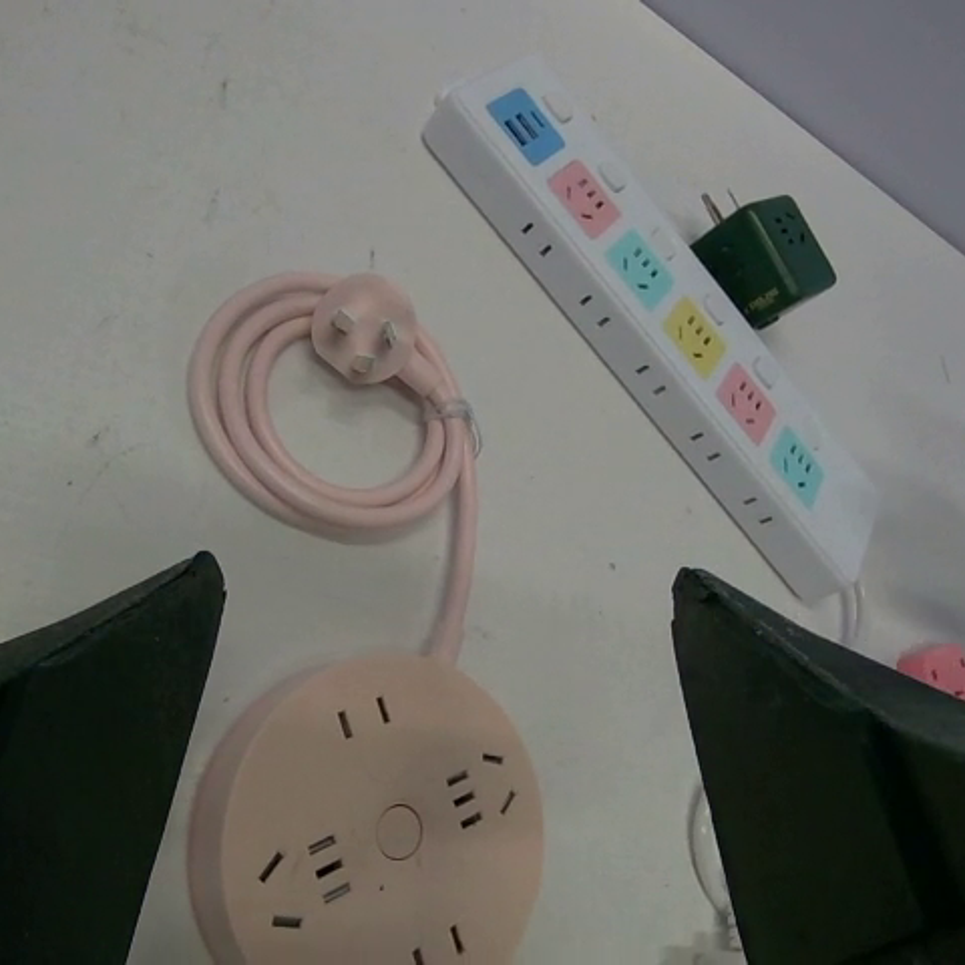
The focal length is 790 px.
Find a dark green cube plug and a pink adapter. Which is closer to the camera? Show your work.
Dark green cube plug: pixel (762, 252), depth ~ 40.0 cm
Pink adapter: pixel (368, 829), depth ~ 21.3 cm
Comparison: 21.3 < 40.0
Answer: pink adapter
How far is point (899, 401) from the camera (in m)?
0.55
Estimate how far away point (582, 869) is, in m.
0.28
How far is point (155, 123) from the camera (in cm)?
28.1
